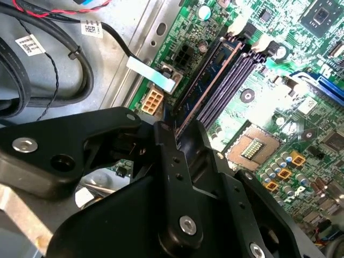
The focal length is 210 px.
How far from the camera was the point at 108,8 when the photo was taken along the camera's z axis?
0.154 m

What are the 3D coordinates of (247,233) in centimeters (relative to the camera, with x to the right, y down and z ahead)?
(2.5, 3.4, 6.8)

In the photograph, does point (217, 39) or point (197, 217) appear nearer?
point (197, 217)

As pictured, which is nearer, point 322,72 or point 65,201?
point 65,201

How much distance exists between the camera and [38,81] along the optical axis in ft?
0.577

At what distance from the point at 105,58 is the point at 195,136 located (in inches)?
3.92

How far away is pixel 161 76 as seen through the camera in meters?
0.144

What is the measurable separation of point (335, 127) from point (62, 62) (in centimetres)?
24.6

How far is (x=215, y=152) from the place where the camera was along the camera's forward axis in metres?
0.121

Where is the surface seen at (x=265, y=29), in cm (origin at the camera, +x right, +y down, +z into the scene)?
(6.7, -7.1, 15.2)

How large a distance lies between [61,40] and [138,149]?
0.101 m

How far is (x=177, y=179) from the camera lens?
79 millimetres

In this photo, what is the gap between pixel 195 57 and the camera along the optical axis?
0.517 ft

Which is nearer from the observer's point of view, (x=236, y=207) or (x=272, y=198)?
(x=236, y=207)

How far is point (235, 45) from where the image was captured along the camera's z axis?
0.121m

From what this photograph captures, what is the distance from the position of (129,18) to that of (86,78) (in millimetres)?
57

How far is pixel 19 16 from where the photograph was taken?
0.425 feet
